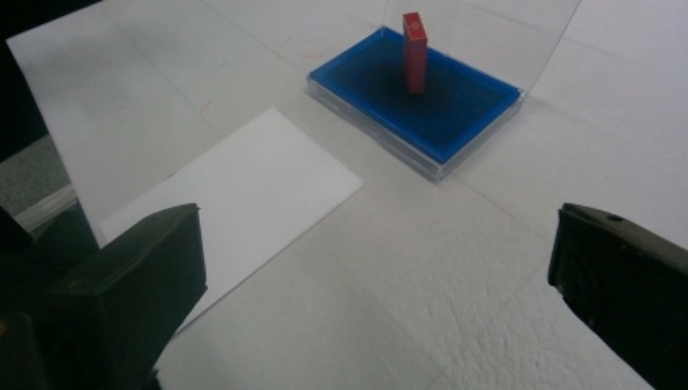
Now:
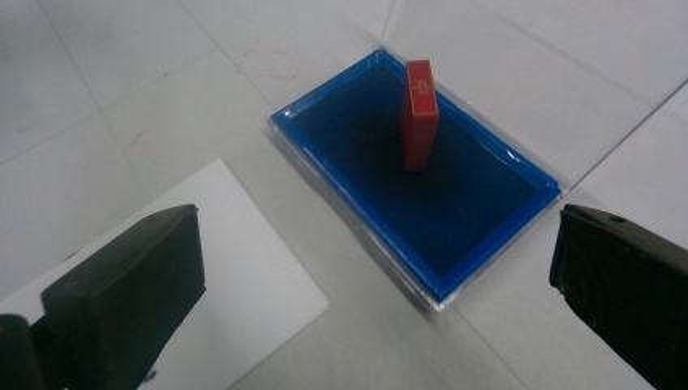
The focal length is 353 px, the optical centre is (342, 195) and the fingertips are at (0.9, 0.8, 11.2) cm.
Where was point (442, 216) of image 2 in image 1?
[438, 117]
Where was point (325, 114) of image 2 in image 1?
[348, 69]
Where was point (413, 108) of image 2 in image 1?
[410, 36]
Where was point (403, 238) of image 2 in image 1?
[412, 131]
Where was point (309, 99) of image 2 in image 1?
[335, 61]
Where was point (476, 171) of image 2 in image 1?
[458, 89]
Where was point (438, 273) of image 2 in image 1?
[440, 147]
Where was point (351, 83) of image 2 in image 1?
[365, 50]
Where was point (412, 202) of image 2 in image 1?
[416, 111]
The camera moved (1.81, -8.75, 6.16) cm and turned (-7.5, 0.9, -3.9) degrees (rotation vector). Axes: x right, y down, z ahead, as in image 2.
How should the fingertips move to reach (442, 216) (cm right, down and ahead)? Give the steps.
Match in image 1: (438, 117)
Lens distortion: small
With the camera's turn undone = (438, 117) rotated by (7.5, -0.9, 3.9) degrees = (442, 74)
Parallax in y = 74 - 216 = -142 px
Pixels from centre = 74 - 195 = -121 px
Depth = (focal length * move down - pixels from centre * move ahead) / parallax = (353 * (-8.75) - (-121) * 6.16) / (-142) = (-3088.75 - (-745.36)) / (-142) = -2343.39 / (-142) = 16.5 cm
Right of the camera = (x - centre x) * depth / focal length = (442 - 342) * 16.5 / 353 = 4.7 cm
Down from the camera = (y - centre y) * depth / focal length = (216 - 195) * 16.5 / 353 = 1.0 cm
From the fingertips = (right, down, depth) - fingertips = (4.7, 1.0, 16.5) - (0.9, 0.8, 11.2) = (3.8, 0.2, 5.3) cm
Between the fingers? no
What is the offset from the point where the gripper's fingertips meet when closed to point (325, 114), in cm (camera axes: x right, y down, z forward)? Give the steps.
Match in image 1: (348, 69)
Lens distortion: small
With the camera's turn undone = (348, 69) rotated by (7.5, -0.9, 3.9) degrees = (353, 15)
Parallax in y = 15 - 114 = -99 px
Pixels from centre = 15 - 195 = -180 px
Depth = (focal length * move down - pixels from centre * move ahead) / parallax = (353 * (-8.75) - (-180) * 6.16) / (-99) = (-3088.75 - (-1108.8)) / (-99) = -1979.95 / (-99) = 20.0 cm
Right of the camera = (x - centre x) * depth / focal length = (325 - 342) * 20.0 / 353 = -1.0 cm
Down from the camera = (y - centre y) * depth / focal length = (114 - 195) * 20.0 / 353 = -4.6 cm
From the fingertips = (right, down, depth) - fingertips = (-1.0, -4.6, 20.0) - (0.9, 0.8, 11.2) = (-1.9, -5.4, 8.8) cm
Between the fingers? no
